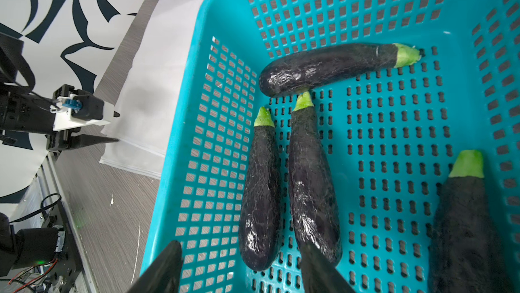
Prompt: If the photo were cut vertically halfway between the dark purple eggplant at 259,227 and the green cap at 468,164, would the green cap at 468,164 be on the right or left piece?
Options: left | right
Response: right

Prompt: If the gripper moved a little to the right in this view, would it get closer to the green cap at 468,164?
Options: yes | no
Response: yes

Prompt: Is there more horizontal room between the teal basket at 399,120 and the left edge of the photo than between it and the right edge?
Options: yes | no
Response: yes

